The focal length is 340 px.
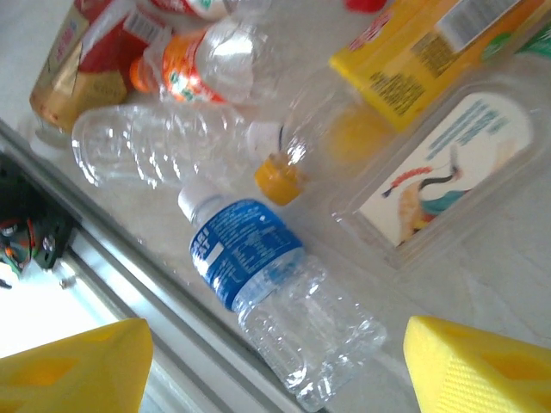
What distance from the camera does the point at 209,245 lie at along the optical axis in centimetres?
20.0

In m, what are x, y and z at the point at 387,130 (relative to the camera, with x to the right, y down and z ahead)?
(0.068, -0.045, 0.196)

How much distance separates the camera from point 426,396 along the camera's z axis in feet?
0.268

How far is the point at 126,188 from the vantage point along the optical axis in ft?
1.089

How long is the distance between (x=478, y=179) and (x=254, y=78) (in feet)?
0.548

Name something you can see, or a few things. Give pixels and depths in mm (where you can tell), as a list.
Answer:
- crumpled clear bottle [164,146]
- yellow-labelled orange bottle [355,136]: 207 mm
- pale label [448,164]: 148 mm
- blue-labelled bottle [259,259]: 190 mm

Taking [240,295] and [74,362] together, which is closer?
[74,362]

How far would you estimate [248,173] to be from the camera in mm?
264

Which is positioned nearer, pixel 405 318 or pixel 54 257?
pixel 405 318

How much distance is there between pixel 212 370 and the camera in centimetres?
26.7

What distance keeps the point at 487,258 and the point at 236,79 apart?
0.640ft

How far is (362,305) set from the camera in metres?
0.218

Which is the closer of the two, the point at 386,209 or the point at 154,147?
the point at 386,209

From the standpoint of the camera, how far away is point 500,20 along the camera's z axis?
0.494 ft

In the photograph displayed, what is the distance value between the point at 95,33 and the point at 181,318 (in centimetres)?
24.6

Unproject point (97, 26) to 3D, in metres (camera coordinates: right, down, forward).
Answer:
(-0.140, -0.147, 0.271)

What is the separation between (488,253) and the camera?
18.8 cm

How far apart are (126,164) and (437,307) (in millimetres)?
245
